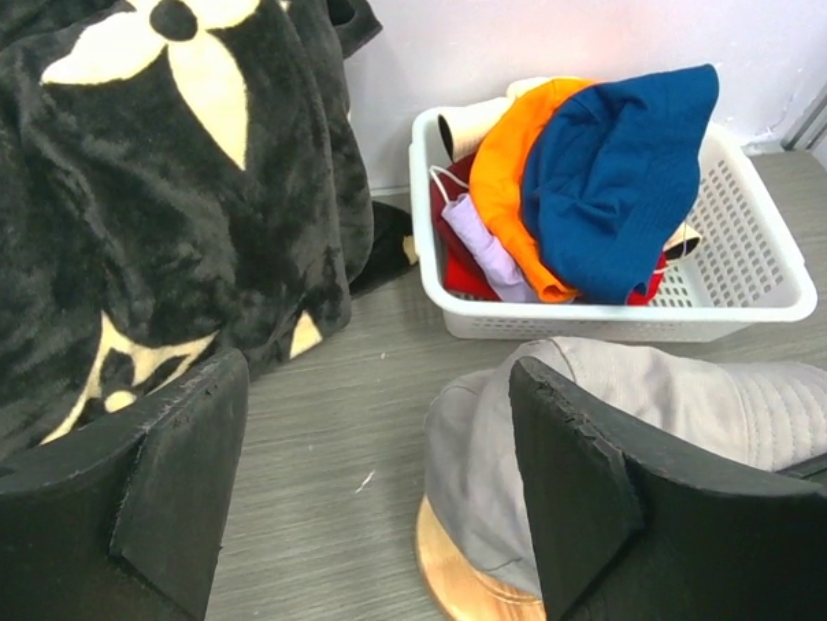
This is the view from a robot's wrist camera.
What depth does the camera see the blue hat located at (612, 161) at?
~55.1 centimeters
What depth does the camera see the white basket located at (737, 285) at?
~58.2 centimeters
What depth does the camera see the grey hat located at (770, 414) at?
~28.1 centimeters
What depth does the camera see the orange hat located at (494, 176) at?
~59.4 centimeters
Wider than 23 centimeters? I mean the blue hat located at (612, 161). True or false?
False
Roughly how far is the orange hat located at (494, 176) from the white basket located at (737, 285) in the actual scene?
~26.3 centimeters
